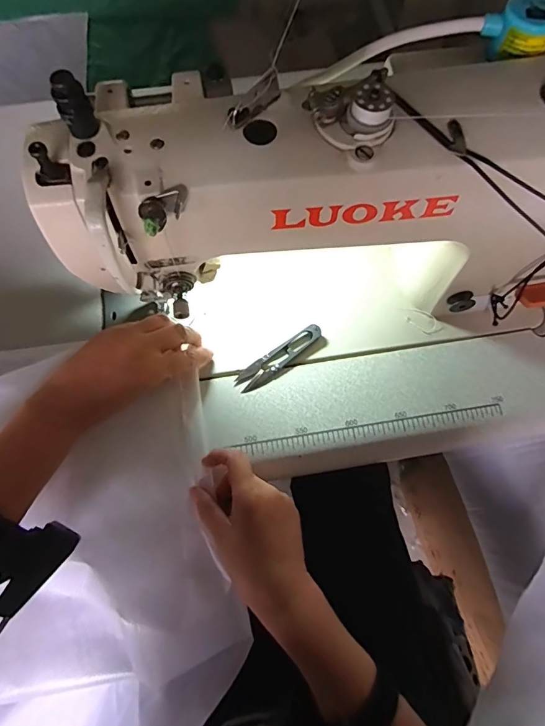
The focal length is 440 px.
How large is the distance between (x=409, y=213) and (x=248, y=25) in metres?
2.148

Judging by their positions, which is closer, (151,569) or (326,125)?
(326,125)

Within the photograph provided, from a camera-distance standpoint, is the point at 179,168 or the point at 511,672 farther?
the point at 511,672

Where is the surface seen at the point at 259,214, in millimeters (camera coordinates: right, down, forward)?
(-8, -99, 292)

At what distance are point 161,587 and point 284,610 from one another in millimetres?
120

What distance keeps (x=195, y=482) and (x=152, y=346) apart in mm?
137

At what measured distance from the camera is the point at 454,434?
17.50 inches

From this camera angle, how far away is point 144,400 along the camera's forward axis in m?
0.433

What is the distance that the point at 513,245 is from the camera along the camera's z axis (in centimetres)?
36.7

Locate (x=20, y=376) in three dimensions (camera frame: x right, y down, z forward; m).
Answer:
(-0.225, 0.012, 0.392)

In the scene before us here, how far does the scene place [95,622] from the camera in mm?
409

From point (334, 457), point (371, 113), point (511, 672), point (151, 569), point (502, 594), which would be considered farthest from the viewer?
point (502, 594)

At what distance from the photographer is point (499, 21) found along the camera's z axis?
31.2cm

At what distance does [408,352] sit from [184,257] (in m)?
0.261

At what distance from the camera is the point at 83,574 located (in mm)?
384

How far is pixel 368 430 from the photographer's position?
44.0cm

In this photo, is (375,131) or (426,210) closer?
(375,131)

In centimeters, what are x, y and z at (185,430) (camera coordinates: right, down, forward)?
(-8.5, 6.6, 43.0)

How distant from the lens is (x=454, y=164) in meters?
0.276

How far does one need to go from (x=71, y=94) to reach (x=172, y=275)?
0.430ft

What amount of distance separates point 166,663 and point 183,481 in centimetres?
16.1

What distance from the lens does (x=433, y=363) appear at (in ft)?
1.515

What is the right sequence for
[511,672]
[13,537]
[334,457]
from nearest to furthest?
[13,537], [334,457], [511,672]
